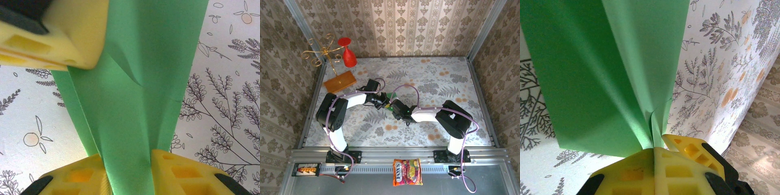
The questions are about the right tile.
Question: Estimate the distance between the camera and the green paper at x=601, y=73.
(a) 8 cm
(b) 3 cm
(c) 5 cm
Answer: a

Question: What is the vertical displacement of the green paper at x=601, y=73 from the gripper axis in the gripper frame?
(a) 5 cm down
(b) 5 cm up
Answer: b

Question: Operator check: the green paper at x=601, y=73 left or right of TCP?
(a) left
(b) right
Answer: a

